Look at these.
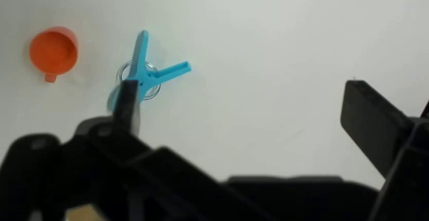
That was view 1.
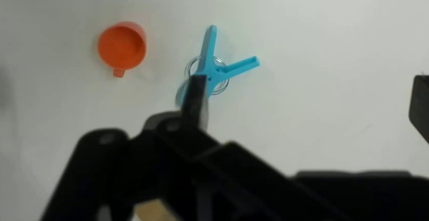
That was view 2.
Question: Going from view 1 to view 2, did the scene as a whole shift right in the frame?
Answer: yes

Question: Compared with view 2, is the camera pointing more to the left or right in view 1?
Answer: right

